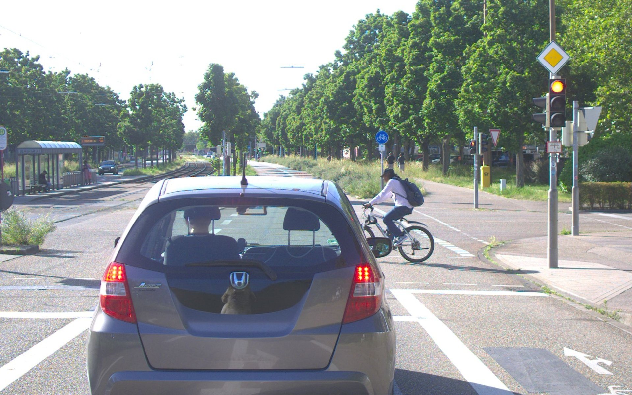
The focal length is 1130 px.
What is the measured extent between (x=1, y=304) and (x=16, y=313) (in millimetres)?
845

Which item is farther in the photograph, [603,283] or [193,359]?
[603,283]

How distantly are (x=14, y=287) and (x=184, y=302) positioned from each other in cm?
1008

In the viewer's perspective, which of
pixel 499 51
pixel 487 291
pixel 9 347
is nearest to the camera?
pixel 9 347

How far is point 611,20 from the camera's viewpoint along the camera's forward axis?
5910 cm

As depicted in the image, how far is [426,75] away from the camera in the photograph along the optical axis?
7519cm

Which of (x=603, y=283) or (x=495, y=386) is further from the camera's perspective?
(x=603, y=283)

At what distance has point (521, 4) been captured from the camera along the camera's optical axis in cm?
5363

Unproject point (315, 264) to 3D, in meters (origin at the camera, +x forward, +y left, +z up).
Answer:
(7.18, -0.01, -0.45)

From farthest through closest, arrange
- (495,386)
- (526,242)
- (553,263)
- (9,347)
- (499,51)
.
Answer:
(499,51) → (526,242) → (553,263) → (9,347) → (495,386)

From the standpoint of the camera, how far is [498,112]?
5455 cm

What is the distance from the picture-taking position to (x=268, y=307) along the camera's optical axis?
229 inches

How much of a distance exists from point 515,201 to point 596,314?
35541mm

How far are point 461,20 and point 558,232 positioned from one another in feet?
127

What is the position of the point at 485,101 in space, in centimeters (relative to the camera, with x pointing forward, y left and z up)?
(5518, -840, 445)

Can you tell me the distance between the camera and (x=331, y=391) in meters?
5.68

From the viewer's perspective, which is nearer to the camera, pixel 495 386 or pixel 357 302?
pixel 357 302

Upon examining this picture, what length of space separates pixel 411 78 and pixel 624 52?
75.2 feet

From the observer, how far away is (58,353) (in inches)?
382

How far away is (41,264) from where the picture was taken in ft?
63.0

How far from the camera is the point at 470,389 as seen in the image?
8272 millimetres

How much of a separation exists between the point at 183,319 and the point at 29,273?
12405mm

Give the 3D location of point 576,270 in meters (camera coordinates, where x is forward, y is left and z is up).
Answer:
(18.65, -4.35, -1.27)
